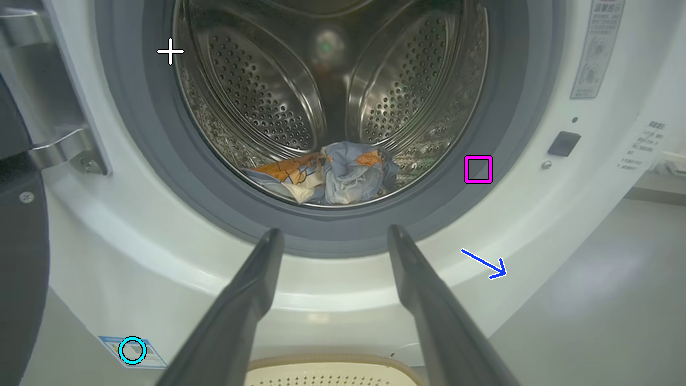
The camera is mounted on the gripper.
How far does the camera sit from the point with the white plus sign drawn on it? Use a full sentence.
From the lens, the point with the white plus sign drawn on it is about 18.0 centimeters away.
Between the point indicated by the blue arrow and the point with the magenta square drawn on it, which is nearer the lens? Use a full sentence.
Of the point with the magenta square drawn on it and the point indicated by the blue arrow, the one in front from the camera's view is the point with the magenta square drawn on it.
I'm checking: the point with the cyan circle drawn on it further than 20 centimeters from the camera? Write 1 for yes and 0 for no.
1
